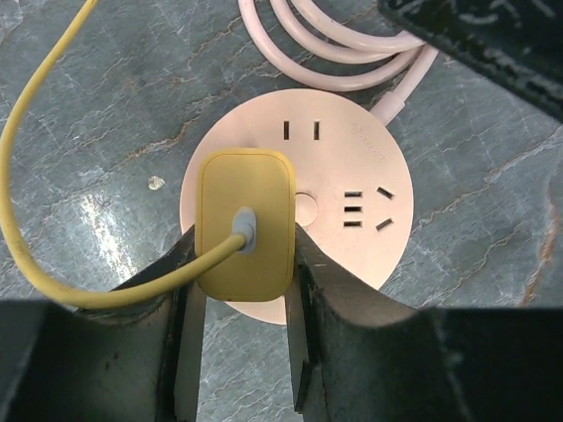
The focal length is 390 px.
The yellow plug located at (x=237, y=179), compared to the socket located at (x=354, y=186), appears on the left side in the image.
Pushing the socket located at (x=354, y=186) to the yellow plug located at (x=237, y=179) moves it, in depth from the camera, closer
